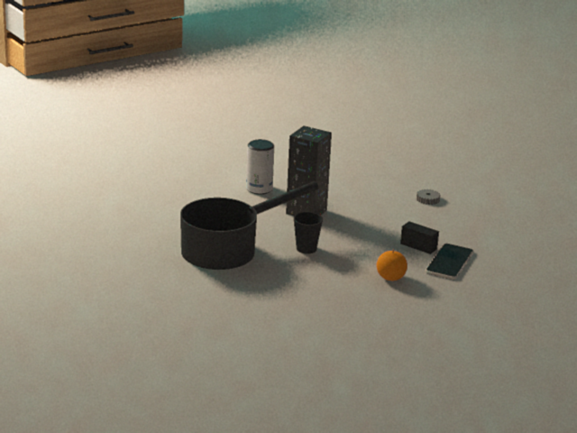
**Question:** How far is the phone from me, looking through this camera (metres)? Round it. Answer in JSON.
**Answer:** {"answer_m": 3.0}

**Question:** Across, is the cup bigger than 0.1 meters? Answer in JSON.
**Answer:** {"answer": false}

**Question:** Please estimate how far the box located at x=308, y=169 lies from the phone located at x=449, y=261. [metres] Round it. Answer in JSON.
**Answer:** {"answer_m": 0.4}

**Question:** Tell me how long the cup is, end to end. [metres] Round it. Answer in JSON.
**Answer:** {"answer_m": 0.1}

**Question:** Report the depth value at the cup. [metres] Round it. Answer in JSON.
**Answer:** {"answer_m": 3.0}

